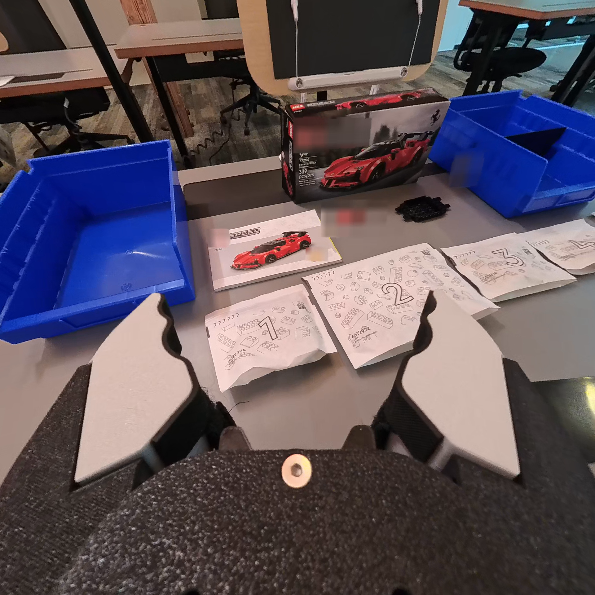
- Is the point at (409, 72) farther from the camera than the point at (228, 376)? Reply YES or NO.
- YES
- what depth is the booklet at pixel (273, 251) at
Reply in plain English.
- Around 39.8 cm.
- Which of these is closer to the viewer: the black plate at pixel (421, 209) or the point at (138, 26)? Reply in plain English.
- The black plate at pixel (421, 209), I think.
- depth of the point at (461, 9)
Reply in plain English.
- Roughly 367.2 cm from the viewpoint.
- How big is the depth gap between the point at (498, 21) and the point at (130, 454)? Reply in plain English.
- Close to 167.1 cm.
